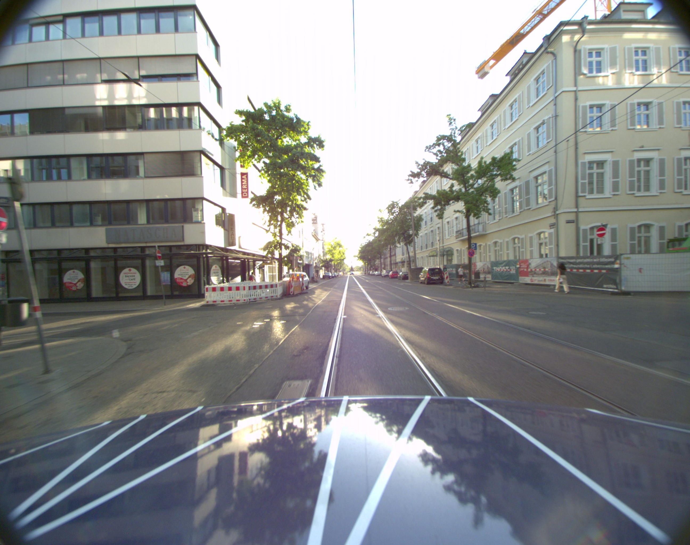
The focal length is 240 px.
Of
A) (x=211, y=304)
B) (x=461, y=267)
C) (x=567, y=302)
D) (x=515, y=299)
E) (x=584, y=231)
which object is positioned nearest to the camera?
(x=567, y=302)

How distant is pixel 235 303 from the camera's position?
1359 centimetres

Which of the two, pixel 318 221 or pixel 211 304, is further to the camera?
pixel 318 221

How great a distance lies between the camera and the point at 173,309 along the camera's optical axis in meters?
13.2

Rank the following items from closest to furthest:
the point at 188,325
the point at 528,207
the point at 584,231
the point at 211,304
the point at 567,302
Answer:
the point at 188,325, the point at 567,302, the point at 211,304, the point at 584,231, the point at 528,207

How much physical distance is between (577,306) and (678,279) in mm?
6244

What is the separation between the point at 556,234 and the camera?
1590 centimetres

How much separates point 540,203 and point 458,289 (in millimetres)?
8314

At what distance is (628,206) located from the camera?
15.1 metres

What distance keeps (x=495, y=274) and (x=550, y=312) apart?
14505 mm

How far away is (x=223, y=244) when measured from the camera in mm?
17904

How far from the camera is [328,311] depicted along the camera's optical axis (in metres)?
10.3

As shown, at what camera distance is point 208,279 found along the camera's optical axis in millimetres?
16755

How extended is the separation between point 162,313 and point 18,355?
19.9ft

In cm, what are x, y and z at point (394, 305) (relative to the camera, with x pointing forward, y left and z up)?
(1129, -226, -142)

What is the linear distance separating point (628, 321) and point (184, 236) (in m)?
20.8

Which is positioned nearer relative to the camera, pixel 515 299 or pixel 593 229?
pixel 515 299

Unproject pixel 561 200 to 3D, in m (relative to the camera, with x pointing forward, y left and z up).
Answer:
(15.35, -13.66, 4.74)

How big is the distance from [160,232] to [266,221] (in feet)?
21.7

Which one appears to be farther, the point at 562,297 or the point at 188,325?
the point at 562,297

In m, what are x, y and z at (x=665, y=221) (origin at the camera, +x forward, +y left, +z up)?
(15.06, -19.85, 3.36)

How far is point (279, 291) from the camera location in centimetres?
1581

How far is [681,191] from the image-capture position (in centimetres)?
1497
